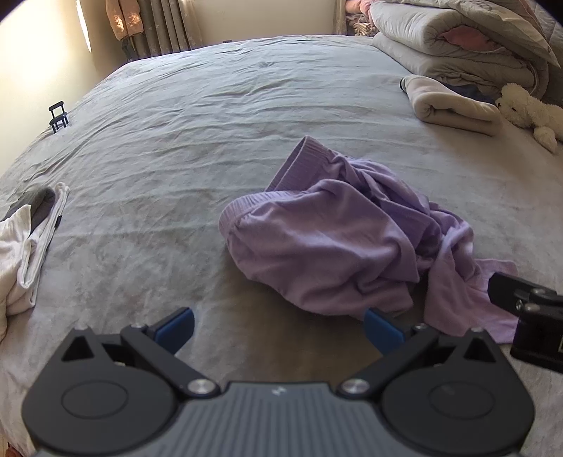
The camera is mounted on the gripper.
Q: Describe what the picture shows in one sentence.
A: A black gripper with blue tips reaches over a grey bed where a crumpled purple garment lies, with folded bedding and a soft toy near the far right corner.
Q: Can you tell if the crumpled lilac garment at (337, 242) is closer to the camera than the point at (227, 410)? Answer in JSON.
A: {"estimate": false}
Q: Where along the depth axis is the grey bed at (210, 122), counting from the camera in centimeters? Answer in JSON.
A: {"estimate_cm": 41.1}
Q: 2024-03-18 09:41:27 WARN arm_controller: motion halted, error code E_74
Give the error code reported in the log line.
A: Error code E_74
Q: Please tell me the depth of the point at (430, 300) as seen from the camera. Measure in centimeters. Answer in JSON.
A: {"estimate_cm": 17.2}
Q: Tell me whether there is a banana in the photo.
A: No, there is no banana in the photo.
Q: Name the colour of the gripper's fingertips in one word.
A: Blue
